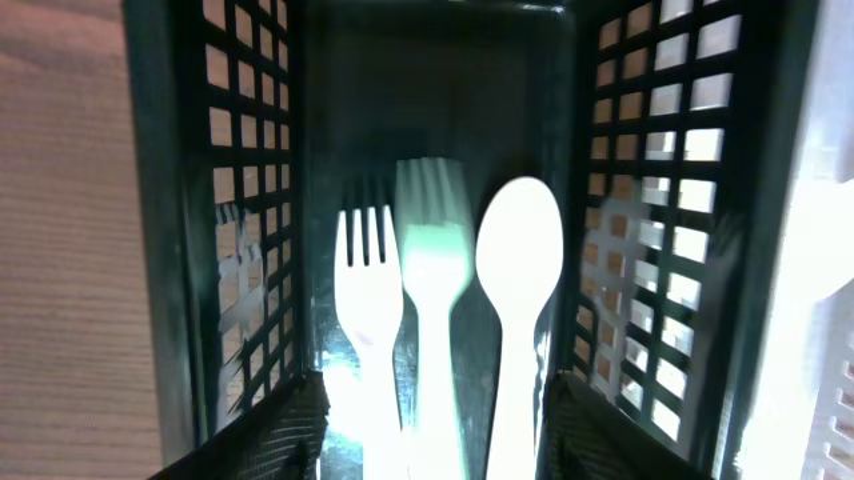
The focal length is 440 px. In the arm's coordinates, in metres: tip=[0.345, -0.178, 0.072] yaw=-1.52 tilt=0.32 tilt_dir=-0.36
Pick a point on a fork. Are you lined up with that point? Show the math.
Fork: pixel (368, 294)
Going straight down, the gripper lands at: (403, 301)
Gap right in the picture ≈ -0.012 m
Gap up in the picture ≈ 0.003 m
Picture right, in the arm's axes = (cos(yaw), sin(yaw)) = (cos(-1.52), sin(-1.52)) = (0.051, -0.999)
Picture up, in the arm's axes = (-sin(yaw), cos(yaw)) = (0.999, 0.051)
Move = gap right × picture right + gap up × picture up = -0.012 × (0.051, -0.999) + 0.003 × (0.999, 0.051) = (0.002, 0.012) m
New position = tip + move = (0.345, -0.178) + (0.002, 0.012) = (0.347, -0.166) m
Distance to move = √(0.002² + 0.012²) = 0.012 m
Lined up (within 0.02 m)? 0.012 < 0.02, so yes
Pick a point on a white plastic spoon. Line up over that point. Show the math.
White plastic spoon: pixel (521, 239)
Going straight down, the gripper lands at: (403, 301)
Gap right in the picture ≈ 0.043 m
Gap up in the picture ≈ 0.024 m
Picture right, in the arm's axes = (cos(yaw), sin(yaw)) = (cos(-1.52), sin(-1.52)) = (0.051, -0.999)
Picture up, in the arm's axes = (-sin(yaw), cos(yaw)) = (0.999, 0.051)
Move = gap right × picture right + gap up × picture up = 0.043 × (0.051, -0.999) + 0.024 × (0.999, 0.051) = (0.026, -0.042) m
New position = tip + move = (0.345, -0.178) + (0.026, -0.042) = (0.371, -0.220) m
Distance to move = √(0.026² + (-0.042)²) = 0.049 m
Lined up already (within 0.02 m)? 0.049 ≥ 0.02, so no
